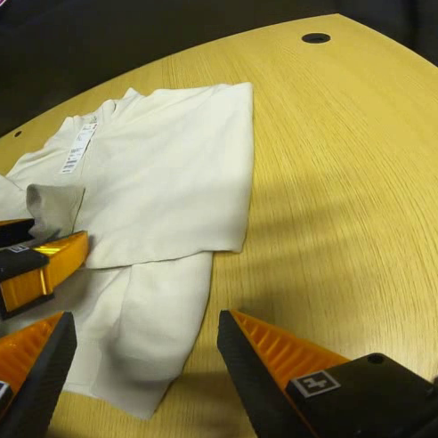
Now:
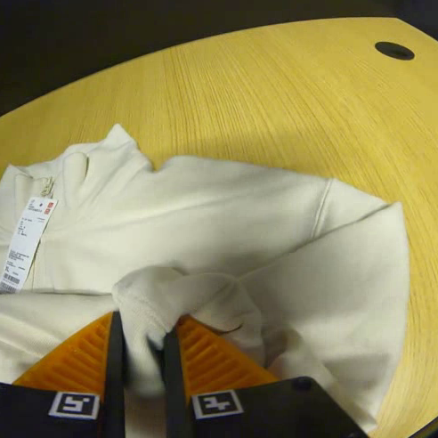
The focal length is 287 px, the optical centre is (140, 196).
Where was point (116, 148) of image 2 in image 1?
[129, 97]
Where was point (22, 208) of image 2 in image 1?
[79, 130]
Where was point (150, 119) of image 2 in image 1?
[147, 87]
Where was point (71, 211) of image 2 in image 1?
[104, 126]
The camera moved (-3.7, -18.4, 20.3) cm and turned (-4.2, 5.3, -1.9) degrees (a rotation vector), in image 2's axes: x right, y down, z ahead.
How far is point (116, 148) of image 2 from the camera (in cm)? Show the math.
In image 1: (129, 97)
Lens distortion: too large to triangulate
Estimated depth ~ 27.5 cm
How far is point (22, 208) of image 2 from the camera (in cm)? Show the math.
In image 1: (79, 130)
Lens distortion: too large to triangulate
Estimated depth ~ 28.0 cm
